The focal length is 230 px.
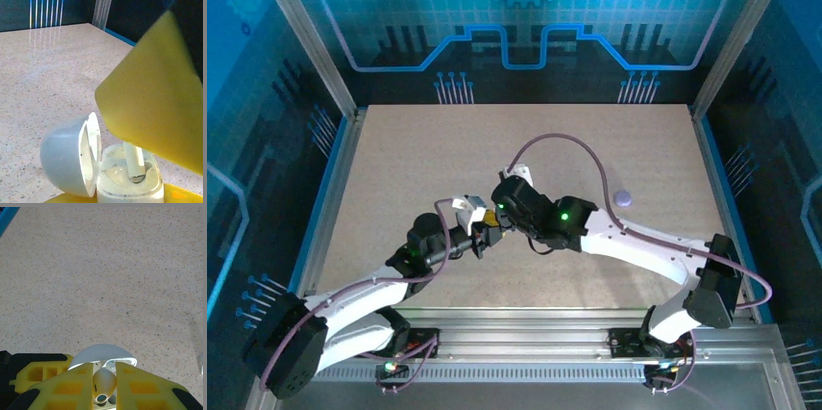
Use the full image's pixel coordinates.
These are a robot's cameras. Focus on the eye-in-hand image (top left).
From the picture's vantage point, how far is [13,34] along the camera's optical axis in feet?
2.096

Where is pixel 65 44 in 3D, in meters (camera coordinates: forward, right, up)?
(0.657, -0.098, 0.155)

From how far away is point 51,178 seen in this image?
0.068 meters

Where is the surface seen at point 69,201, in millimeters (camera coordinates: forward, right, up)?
(71, -10, -31)

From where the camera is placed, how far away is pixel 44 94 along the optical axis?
0.449 meters

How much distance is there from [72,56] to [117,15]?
332 millimetres

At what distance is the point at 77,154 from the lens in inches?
2.49

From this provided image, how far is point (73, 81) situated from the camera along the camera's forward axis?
0.509m

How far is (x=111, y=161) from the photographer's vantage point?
0.079 metres

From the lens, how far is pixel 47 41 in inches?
25.44

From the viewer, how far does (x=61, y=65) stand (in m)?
0.554

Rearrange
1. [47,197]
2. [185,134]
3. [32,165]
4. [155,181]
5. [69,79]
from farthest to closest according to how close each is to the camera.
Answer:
[69,79]
[32,165]
[47,197]
[155,181]
[185,134]

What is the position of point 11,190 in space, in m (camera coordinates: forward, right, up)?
(0.280, -0.105, -0.105)

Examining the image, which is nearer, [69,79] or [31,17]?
[69,79]

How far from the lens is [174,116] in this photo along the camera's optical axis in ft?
0.144

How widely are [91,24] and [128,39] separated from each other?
15.3cm

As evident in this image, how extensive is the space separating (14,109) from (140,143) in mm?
373

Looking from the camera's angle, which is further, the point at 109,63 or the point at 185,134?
the point at 109,63

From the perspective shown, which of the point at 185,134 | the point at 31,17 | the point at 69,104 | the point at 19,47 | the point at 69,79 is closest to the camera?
the point at 185,134

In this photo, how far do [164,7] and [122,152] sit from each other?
735 mm

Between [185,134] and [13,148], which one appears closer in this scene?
[185,134]

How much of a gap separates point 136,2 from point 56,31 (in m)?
0.285

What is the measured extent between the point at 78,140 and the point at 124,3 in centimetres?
82.3
